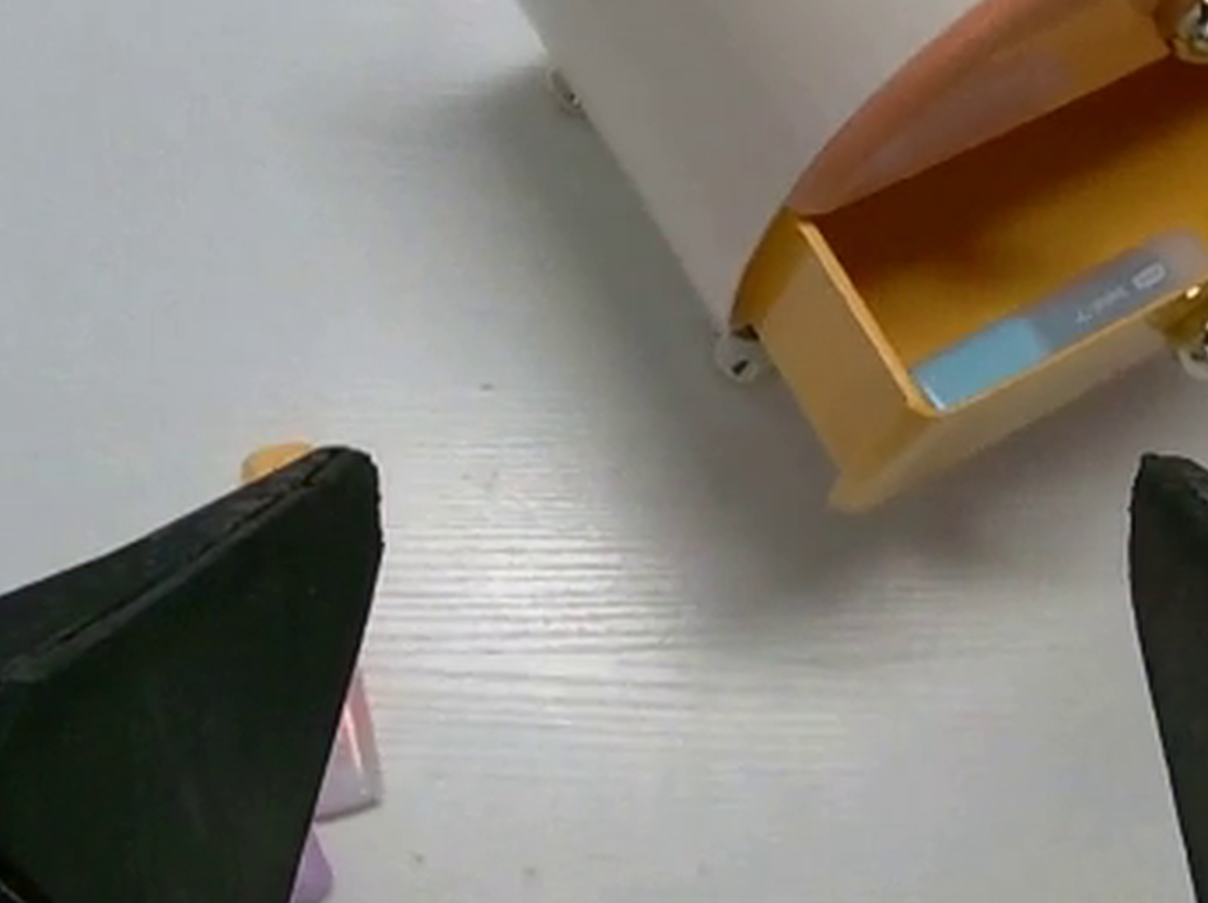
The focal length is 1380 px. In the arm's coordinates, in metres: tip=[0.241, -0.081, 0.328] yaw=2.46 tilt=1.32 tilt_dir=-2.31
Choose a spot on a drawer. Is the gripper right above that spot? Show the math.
Drawer: at (929, 316)
Spot straight below the gripper: (547, 792)
Gap right in the image ≈ 0.098 m
Gap up in the image ≈ 0.132 m
Image right, in the arm's axes = (cos(yaw), sin(yaw)) = (cos(2.46), sin(2.46)) = (-0.777, 0.630)
Image up, in the arm's axes = (-sin(yaw), cos(yaw)) = (-0.630, -0.777)
Move = gap right × image right + gap up × image up = 0.098 × (-0.777, 0.630) + 0.132 × (-0.630, -0.777) = (-0.159, -0.041) m
Goal = tip + move = (0.241, -0.081) + (-0.159, -0.041) = (0.082, -0.122) m
Length of the move = √((-0.159)² + (-0.041)²) = 0.164 m
Lined up (within 0.02 m)? 0.164 ≥ 0.02, so no
